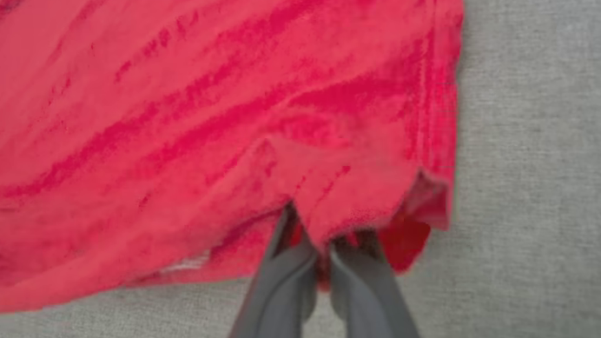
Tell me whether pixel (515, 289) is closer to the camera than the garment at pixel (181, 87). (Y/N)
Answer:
Y
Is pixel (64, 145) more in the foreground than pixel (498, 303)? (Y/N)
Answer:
N
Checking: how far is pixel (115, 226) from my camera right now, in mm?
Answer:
225
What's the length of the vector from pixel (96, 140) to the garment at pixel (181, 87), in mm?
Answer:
60
